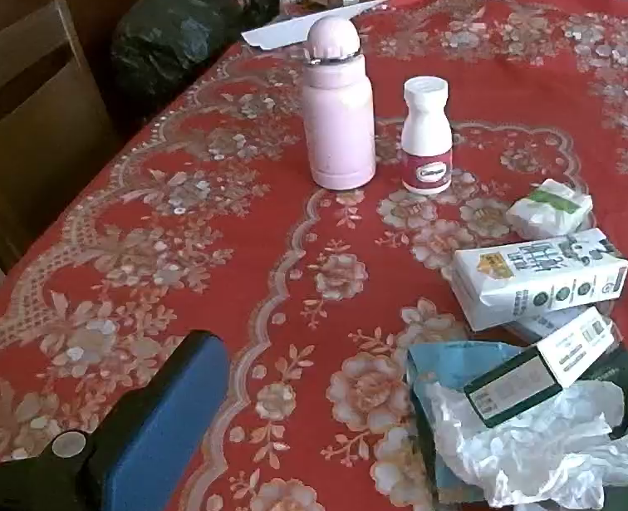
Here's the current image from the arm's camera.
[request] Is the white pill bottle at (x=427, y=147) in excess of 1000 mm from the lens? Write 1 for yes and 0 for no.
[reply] 0
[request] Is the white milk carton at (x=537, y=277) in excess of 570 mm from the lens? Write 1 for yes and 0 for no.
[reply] 0
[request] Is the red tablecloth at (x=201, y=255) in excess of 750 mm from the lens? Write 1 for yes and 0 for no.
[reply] 0
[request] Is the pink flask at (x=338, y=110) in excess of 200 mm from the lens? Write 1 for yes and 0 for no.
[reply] 1
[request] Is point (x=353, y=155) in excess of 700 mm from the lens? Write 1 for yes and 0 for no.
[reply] 0
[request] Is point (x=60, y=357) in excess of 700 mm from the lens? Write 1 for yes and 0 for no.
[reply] 0
